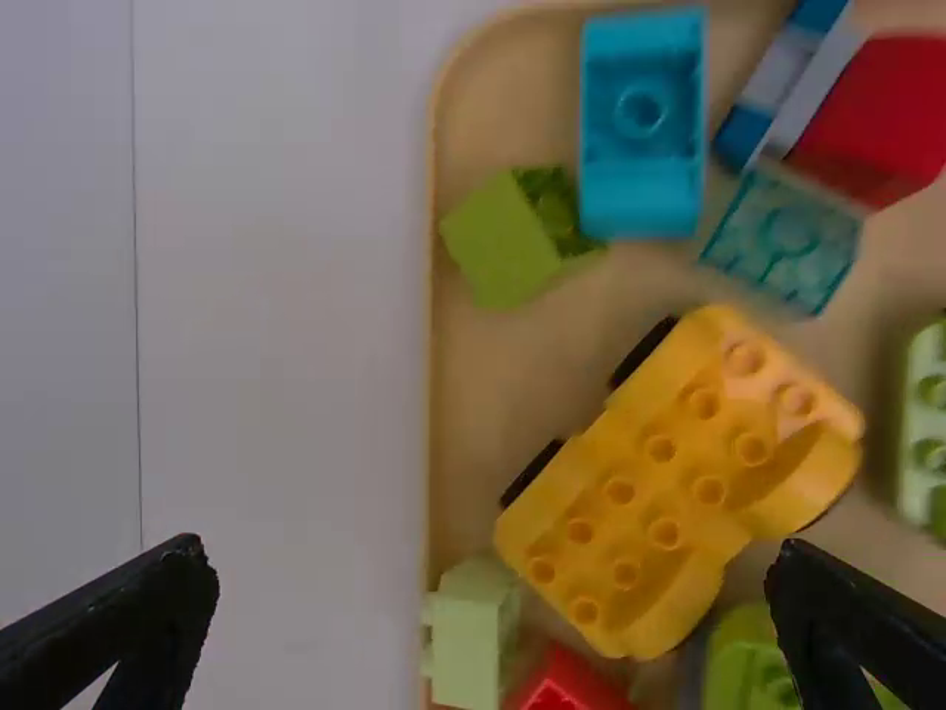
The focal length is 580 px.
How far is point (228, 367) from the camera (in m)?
0.226
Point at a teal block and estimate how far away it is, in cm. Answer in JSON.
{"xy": [784, 235], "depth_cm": 15.3}
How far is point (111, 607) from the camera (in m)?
0.070
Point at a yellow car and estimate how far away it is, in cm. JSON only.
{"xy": [665, 474], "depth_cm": 16.0}
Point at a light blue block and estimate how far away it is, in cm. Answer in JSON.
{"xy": [642, 126], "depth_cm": 16.1}
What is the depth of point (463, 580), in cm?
18.4
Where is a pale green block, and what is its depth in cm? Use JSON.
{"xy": [469, 636], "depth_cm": 16.9}
